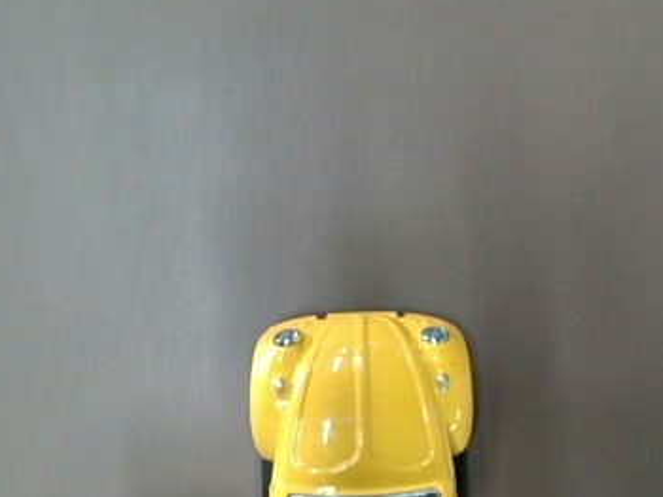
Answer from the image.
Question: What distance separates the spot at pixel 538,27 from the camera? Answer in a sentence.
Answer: The estimated depth of the spot at pixel 538,27 from the camera is 17.1 cm.

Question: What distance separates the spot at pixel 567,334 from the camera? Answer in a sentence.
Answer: The estimated depth of the spot at pixel 567,334 from the camera is 16.7 cm.

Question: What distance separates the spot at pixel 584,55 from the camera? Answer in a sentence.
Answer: The estimated depth of the spot at pixel 584,55 from the camera is 17.0 cm.

